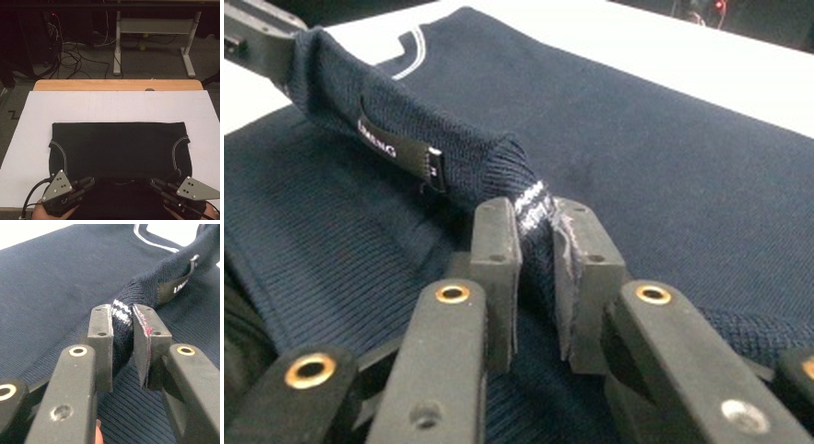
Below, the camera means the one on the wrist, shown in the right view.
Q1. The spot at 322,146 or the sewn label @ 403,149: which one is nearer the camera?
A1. The sewn label @ 403,149

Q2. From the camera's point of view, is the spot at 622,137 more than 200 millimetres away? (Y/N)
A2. Y

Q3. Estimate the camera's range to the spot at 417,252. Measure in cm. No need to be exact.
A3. About 20 centimetres

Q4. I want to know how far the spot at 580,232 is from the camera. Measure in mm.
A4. About 94 millimetres

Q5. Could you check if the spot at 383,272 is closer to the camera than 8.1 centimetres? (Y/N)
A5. N

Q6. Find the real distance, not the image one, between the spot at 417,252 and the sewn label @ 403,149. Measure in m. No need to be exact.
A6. About 0.05 metres

